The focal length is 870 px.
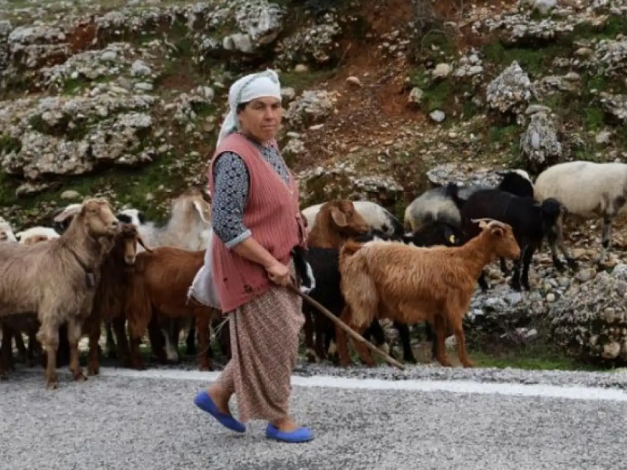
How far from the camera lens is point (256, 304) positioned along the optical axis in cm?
499

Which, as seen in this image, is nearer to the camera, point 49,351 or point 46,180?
point 49,351

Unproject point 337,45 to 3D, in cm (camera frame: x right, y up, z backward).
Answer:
(44, 355, -1640)

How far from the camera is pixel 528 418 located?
5.33 m

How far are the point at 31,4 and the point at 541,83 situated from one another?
39.1ft

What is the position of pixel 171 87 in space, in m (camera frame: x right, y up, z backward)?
(-2.74, 2.85, -16.82)

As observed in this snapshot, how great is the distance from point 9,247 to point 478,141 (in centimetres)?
792

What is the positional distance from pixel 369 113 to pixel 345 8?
98.3 inches

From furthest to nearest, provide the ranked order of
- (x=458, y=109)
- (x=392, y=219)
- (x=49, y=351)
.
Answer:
(x=458, y=109), (x=392, y=219), (x=49, y=351)

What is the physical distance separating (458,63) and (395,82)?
3.84 ft

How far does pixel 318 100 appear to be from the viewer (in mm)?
15441

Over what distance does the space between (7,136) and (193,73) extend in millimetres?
3737

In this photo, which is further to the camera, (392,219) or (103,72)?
(103,72)

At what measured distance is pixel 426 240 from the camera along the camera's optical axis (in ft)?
33.3

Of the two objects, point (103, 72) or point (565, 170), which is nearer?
point (565, 170)

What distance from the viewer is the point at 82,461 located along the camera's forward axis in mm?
5189

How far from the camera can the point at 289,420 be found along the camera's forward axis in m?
5.24

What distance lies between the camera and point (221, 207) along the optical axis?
4.81 meters

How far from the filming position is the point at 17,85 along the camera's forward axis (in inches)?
699

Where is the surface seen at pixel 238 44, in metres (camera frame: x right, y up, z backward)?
(-1.43, 3.63, -16.62)

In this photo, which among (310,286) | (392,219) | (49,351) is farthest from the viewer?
(392,219)

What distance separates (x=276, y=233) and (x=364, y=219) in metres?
5.07

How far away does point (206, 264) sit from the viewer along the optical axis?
5343mm
